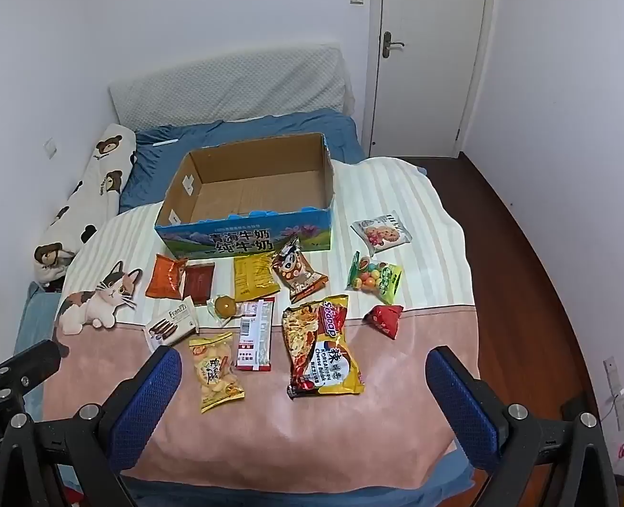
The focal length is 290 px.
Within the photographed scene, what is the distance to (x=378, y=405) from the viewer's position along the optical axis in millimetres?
434

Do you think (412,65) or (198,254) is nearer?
(198,254)

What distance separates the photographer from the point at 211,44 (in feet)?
4.372

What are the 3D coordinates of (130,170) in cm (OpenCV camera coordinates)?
(-105.1, -49.8, 137.6)

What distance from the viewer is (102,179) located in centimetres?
124.4

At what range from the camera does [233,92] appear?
1.593m

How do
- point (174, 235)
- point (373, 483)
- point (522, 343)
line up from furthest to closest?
point (522, 343) > point (174, 235) > point (373, 483)

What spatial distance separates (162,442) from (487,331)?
1544 mm

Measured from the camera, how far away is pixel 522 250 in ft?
5.415

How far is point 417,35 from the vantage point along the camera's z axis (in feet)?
4.509

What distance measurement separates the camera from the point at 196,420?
417mm

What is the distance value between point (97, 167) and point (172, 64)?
800 mm

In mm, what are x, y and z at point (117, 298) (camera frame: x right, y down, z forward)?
(-455, 98, 554)

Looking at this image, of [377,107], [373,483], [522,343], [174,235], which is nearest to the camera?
[373,483]

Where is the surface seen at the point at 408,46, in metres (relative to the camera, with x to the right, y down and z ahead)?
(0.636, -1.371, 1.446)

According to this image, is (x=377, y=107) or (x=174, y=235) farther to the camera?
(x=377, y=107)

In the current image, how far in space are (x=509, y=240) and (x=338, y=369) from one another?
6.203 feet

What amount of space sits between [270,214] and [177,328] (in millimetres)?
291

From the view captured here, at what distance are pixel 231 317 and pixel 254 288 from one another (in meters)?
0.074

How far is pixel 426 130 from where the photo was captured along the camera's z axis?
1.993m

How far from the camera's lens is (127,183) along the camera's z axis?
4.483 feet

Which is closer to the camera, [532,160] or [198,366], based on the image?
[198,366]

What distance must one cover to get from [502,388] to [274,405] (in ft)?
4.303
